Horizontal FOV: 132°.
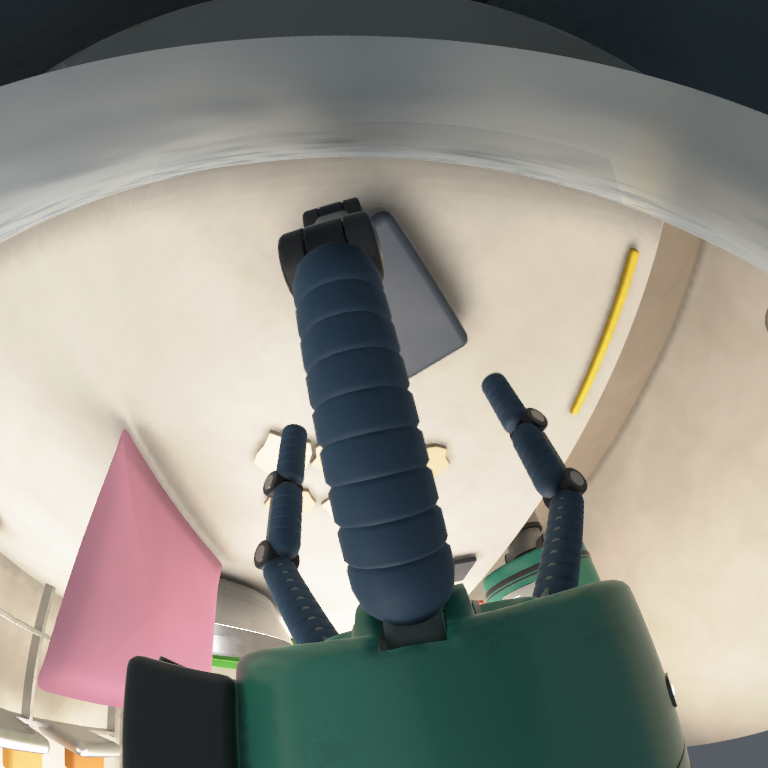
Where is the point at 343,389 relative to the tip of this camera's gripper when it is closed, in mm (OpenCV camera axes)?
(-3, 14, -131)

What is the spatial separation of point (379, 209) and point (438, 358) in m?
0.127

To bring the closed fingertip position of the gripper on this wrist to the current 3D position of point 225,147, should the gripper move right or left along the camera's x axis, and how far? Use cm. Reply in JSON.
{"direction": "left", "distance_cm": 3.5}

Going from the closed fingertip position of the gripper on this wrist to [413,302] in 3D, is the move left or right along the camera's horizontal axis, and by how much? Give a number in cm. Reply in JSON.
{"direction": "right", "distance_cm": 2.4}

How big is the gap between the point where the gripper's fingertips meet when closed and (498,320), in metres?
0.168

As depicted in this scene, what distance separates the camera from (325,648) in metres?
0.037

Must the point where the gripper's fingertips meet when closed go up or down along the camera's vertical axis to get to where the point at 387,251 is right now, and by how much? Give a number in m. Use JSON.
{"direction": "up", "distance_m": 0.075}

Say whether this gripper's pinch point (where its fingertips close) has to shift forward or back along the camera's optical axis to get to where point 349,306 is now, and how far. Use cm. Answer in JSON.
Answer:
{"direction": "back", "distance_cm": 12.7}

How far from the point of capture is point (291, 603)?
10.4 cm

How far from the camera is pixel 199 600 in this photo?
36.7cm

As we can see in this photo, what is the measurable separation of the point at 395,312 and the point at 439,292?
3.6cm

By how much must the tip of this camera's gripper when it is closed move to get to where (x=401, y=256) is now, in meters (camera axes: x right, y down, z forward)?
(0.014, -0.073, 0.039)

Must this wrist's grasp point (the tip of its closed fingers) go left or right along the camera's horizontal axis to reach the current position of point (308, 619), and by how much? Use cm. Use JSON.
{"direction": "left", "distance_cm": 2.4}

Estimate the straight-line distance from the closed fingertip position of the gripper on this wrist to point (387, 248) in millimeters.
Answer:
85

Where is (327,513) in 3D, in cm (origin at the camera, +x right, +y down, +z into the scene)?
(-8.2, 18.8, 45.4)

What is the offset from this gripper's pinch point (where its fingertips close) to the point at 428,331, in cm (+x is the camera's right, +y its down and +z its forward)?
(3.7, -2.7, 7.8)

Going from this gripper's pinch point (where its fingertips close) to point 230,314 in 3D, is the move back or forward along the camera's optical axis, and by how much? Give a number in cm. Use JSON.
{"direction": "forward", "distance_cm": 8.3}

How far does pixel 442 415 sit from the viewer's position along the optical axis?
36.0 cm

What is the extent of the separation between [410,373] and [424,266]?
90 mm

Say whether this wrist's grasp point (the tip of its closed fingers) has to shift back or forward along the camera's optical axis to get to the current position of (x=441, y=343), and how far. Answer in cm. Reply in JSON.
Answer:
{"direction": "forward", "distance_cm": 8.6}
